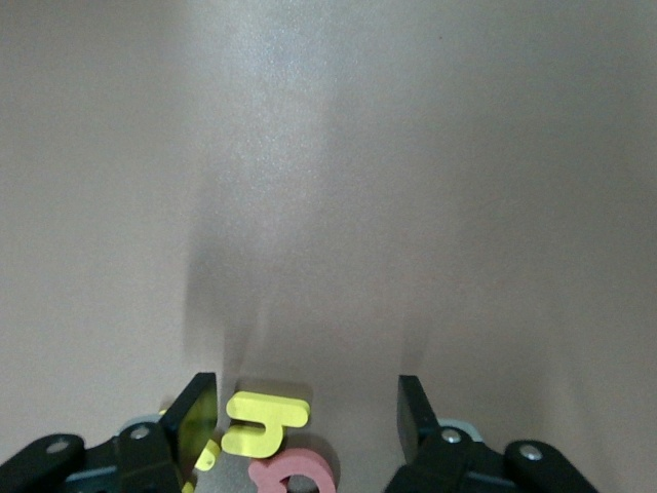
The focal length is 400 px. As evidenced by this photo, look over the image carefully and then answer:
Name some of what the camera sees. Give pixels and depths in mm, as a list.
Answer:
- red foam letter [293, 476]: 168 mm

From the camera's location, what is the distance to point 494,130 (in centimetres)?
16.9

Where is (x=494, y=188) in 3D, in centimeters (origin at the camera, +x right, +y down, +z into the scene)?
(6.9, -2.7, 16.8)

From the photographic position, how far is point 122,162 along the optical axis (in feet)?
0.56

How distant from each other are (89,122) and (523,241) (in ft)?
0.64

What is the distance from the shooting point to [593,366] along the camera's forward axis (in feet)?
0.55

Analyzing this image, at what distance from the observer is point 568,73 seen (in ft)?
0.55

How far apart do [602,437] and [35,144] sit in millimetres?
273

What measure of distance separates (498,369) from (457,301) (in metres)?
0.03

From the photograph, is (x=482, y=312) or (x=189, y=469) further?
(x=482, y=312)

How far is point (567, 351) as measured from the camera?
0.17 m

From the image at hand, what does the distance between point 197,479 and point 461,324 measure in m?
0.13

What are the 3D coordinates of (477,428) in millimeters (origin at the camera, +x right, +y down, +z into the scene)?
(62, 75, 167)

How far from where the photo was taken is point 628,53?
0.17 meters

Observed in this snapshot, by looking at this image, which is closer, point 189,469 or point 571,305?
point 189,469

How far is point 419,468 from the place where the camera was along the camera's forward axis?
0.09 meters

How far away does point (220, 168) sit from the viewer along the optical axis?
17.1cm
